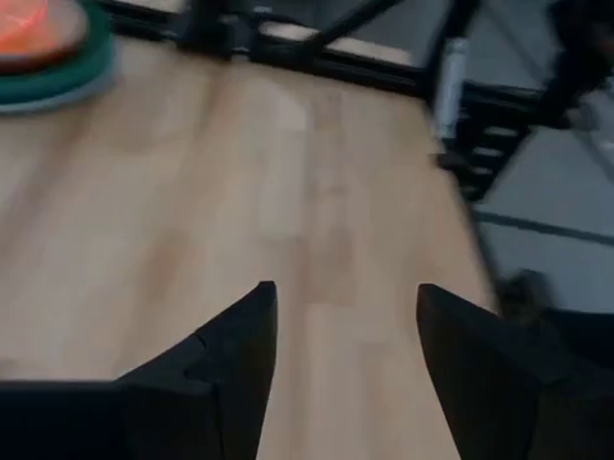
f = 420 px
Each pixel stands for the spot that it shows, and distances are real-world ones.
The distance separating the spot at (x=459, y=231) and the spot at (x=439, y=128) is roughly 22.5 cm.
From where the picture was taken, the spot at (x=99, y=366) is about 29.9 cm away.
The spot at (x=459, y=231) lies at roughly 49.7 cm from the camera.
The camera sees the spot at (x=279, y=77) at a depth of 65.8 cm.
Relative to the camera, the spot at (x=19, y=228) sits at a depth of 36.5 cm.
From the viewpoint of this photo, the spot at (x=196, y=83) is 59.0 cm away.
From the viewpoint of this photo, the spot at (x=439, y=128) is 65.0 cm away.
